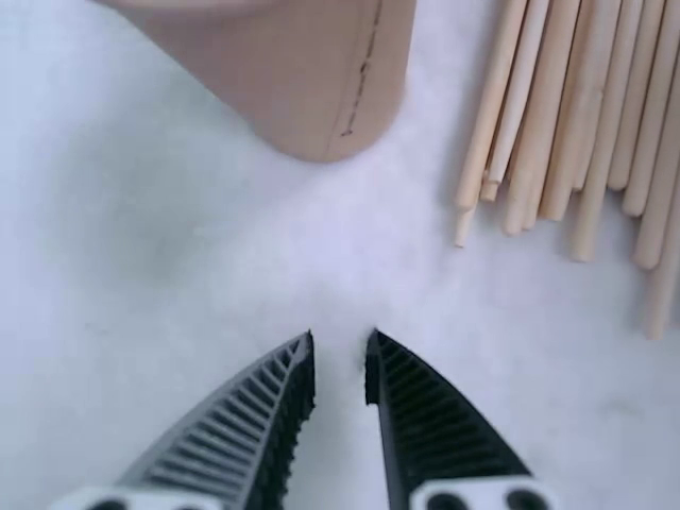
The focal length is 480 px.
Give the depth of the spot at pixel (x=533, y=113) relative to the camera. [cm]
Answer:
roughly 13.9 centimetres
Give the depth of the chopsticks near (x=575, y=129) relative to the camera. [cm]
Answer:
roughly 13.7 centimetres
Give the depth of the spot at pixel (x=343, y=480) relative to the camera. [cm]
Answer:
roughly 14.2 centimetres
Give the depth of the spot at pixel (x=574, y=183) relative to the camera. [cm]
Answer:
roughly 13.6 centimetres
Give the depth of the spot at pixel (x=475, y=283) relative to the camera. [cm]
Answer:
roughly 14.4 centimetres
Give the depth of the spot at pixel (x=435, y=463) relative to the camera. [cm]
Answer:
roughly 8.7 centimetres
